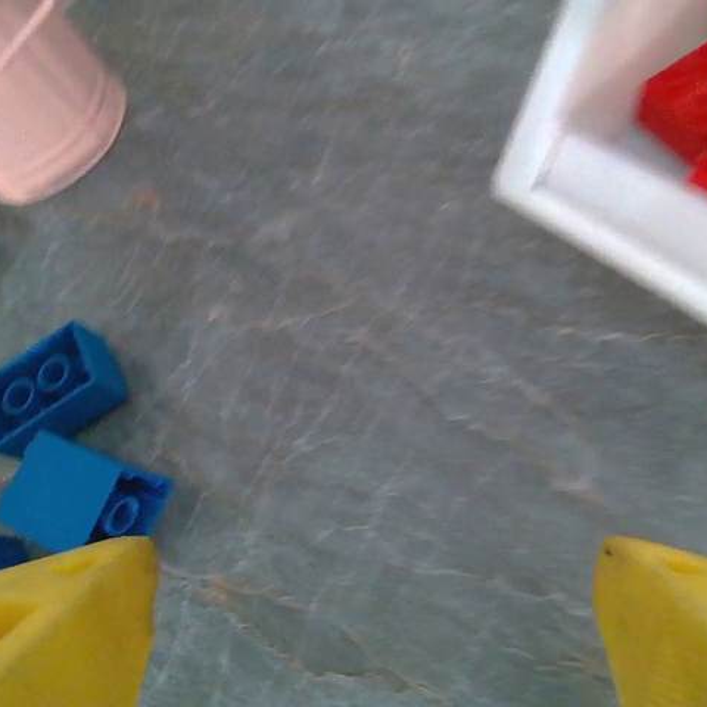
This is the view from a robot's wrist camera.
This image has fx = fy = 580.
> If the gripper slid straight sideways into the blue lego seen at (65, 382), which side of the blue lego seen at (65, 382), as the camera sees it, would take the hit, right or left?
Right.
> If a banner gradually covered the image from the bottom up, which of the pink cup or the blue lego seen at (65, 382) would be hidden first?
The blue lego.
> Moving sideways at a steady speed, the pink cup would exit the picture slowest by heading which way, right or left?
Right.
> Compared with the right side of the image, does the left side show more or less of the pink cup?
More.
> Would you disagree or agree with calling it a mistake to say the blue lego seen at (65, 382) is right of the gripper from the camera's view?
Agree.
